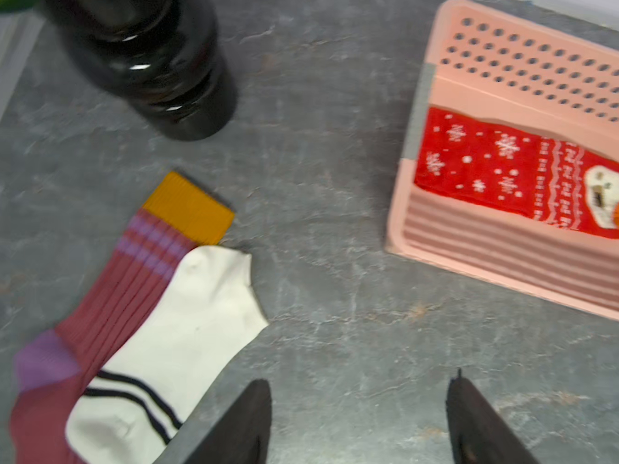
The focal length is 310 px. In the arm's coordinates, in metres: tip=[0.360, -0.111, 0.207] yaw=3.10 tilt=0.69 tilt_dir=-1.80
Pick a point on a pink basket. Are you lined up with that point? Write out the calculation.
Pink basket: at (573, 229)
Going straight down, the gripper lands at: (321, 327)
Gap right in the image ≈ 0.246 m
Gap up in the image ≈ 0.084 m
Image right, in the arm's axes = (cos(yaw), sin(yaw)) = (cos(3.10), sin(3.10)) = (-0.999, 0.042)
Image up, in the arm's axes = (-sin(yaw), cos(yaw)) = (-0.042, -0.999)
Move = gap right × image right + gap up × image up = 0.246 × (-0.999, 0.042) + 0.084 × (-0.042, -0.999) = (-0.249, -0.074) m
Goal = tip + move = (0.360, -0.111) + (-0.249, -0.074) = (0.111, -0.185) m
Length of the move = √((-0.249)² + (-0.074)²) = 0.260 m
Lined up (within 0.02 m)? 0.260 ≥ 0.02, so no
